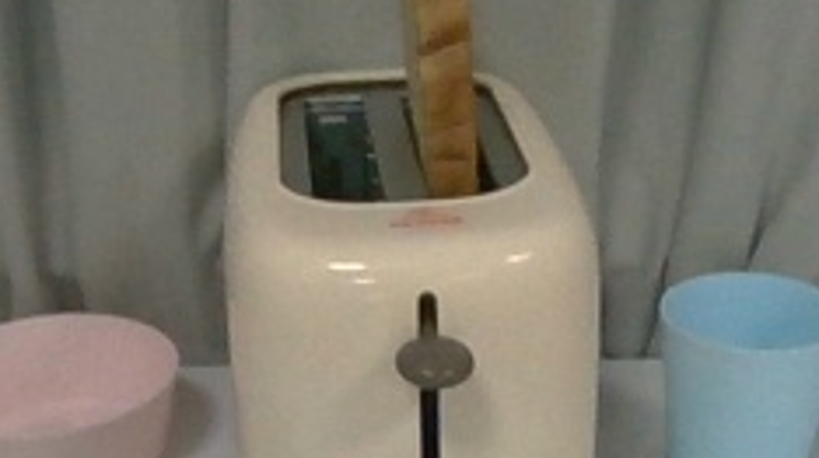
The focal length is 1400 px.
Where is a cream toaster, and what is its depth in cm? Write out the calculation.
Pixel: (411, 326)
Endpoints: (232, 351), (596, 351)
Size in the image = 596 - 232 = 364 px
Physical size ≈ 12.4 cm
Depth = focal length * physical size / size in the image = 1400 * 12.4 / 364 = 47.7 cm
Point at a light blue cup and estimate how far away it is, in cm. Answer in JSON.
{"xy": [761, 431], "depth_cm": 57.3}
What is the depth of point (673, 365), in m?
0.582
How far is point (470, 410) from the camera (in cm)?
46.2
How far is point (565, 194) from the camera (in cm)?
47.5
